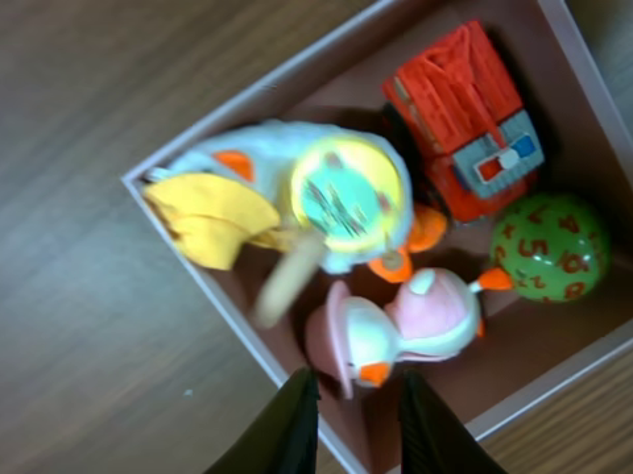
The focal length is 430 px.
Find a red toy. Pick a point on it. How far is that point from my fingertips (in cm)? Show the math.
Where the fingertips would meet: at (358, 389), depth ~ 9.5 cm
Red toy: at (450, 92), depth ~ 19.5 cm
Forward = object depth - fingertip depth = 19.5 - 9.5 = 10.0 cm
Right of the fingertips ~ 4.1 cm
Down from the fingertips ~ -10.0 cm
Straight-line distance = sqrt(forward**2 + right**2 + down**2) = sqrt(10.0**2 + 4.1**2 + (-10.0)**2) = 14.7 cm
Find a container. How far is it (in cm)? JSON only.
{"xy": [547, 341], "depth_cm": 23.3}
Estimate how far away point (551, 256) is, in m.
0.220
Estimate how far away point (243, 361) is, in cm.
28.5
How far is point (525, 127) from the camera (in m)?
0.200
